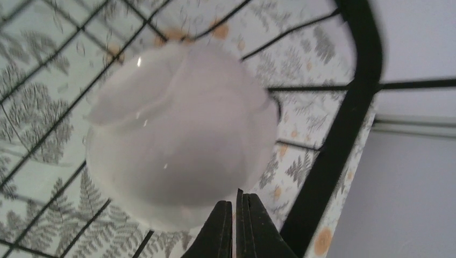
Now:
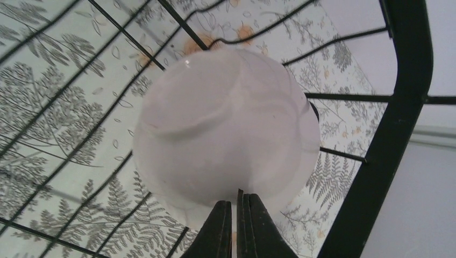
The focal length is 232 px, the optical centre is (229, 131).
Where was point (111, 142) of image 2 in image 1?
[79, 140]
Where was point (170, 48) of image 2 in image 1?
[137, 43]
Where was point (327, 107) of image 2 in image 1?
[311, 101]
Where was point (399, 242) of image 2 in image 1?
[393, 235]
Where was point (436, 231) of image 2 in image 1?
[430, 222]
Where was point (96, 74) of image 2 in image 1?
[61, 71]
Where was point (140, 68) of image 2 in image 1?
[107, 63]
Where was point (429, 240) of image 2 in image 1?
[424, 231]
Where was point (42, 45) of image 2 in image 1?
[1, 43]
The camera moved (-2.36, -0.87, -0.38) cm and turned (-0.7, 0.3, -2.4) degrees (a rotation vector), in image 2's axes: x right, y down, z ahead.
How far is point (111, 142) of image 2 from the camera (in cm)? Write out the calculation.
In image 1: (79, 140)
Lens distortion: small
Without the rotation = (79, 140) rotated by (0.7, -0.3, 2.4) degrees = (77, 131)
Disparity in x = 77 - 111 = -34 px
Pixels from centre = 77 - 229 = -152 px
Depth = (focal length * move right - pixels from centre * move ahead) / disparity = (232 * (-2.36) - (-152) * (-0.38)) / (-34) = (-547.52 - 57.76) / (-34) = -605.28 / (-34) = 17.8 cm
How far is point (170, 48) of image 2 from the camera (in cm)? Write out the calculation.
In image 1: (137, 43)
Lens distortion: small
Without the rotation = (137, 43) rotated by (0.7, -0.3, 2.4) degrees = (139, 36)
Disparity in x = 139 - 170 = -31 px
Pixels from centre = 139 - 229 = -90 px
Depth = (focal length * move right - pixels from centre * move ahead) / disparity = (232 * (-2.36) - (-90) * (-0.38)) / (-31) = (-547.52 - 34.2) / (-31) = -581.72 / (-31) = 18.8 cm
